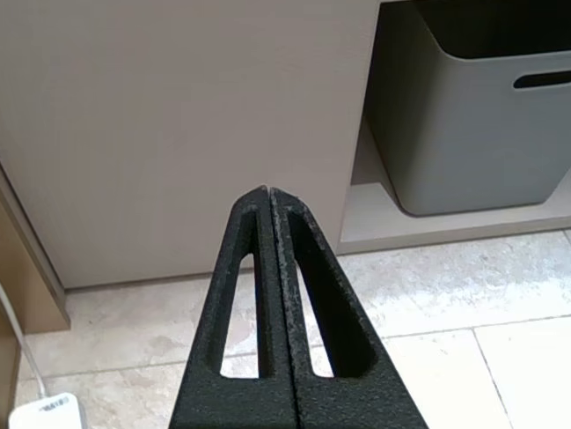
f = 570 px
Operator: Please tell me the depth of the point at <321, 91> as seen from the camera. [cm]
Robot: roughly 62 cm
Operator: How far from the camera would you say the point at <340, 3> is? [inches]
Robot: roughly 21 in
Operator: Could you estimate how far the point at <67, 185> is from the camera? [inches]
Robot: roughly 26 in
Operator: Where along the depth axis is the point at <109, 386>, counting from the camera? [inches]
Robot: roughly 30 in
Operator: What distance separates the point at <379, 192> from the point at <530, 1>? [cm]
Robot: roughly 36 cm
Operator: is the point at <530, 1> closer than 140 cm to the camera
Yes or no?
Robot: yes
